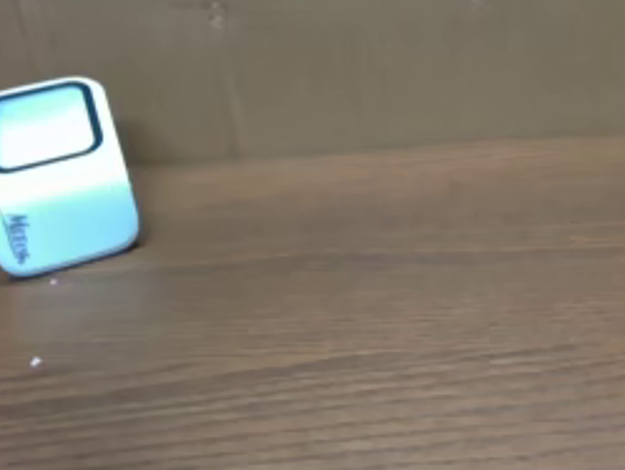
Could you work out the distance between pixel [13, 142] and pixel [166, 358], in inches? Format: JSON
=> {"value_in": 7.9}
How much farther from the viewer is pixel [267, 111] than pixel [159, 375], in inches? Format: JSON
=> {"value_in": 8.2}
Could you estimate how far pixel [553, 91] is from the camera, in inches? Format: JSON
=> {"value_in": 23.1}
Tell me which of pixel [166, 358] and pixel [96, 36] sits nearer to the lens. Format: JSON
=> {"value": "pixel [166, 358]"}
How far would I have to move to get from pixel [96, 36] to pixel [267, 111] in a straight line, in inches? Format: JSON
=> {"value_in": 5.5}
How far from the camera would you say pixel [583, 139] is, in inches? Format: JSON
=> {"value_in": 23.2}
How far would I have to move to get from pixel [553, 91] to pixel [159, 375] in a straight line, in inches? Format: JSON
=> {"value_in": 13.8}
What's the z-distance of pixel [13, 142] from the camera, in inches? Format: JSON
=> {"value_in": 21.4}
